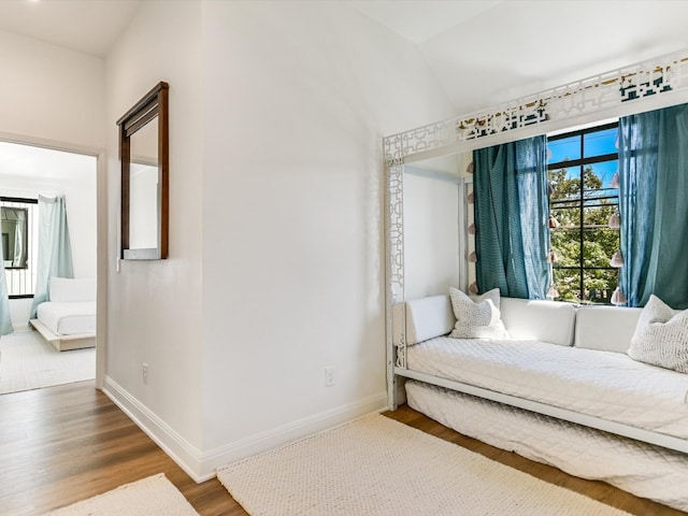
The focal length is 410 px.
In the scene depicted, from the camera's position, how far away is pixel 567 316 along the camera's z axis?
10.2 ft

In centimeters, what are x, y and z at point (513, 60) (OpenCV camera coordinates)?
(135, -158, 329)

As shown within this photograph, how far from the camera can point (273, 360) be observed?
95.9 inches

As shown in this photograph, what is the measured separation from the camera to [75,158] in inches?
220

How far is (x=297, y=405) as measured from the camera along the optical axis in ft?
8.37

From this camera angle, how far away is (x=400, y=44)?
3332 millimetres

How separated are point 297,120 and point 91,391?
9.68ft

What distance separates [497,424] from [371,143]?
2.08 meters

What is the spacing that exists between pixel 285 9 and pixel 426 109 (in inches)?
59.7

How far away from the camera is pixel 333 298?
2.77m

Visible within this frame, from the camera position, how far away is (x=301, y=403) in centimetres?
257

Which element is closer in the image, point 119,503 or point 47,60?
point 119,503

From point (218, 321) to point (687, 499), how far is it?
7.71 ft

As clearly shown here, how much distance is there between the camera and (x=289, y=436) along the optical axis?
2.50m

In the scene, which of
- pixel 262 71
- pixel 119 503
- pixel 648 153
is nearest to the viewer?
pixel 119 503

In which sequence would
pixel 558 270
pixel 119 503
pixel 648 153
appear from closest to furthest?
1. pixel 119 503
2. pixel 648 153
3. pixel 558 270

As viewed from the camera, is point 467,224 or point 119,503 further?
point 467,224

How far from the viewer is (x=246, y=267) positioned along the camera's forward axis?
232cm

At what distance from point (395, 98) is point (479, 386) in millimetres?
2223

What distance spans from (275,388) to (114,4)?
282 cm

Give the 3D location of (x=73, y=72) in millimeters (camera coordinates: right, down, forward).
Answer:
(-2239, -1536, 3406)

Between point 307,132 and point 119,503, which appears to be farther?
point 307,132

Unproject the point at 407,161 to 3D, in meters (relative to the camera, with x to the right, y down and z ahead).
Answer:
(0.47, -0.70, 2.99)
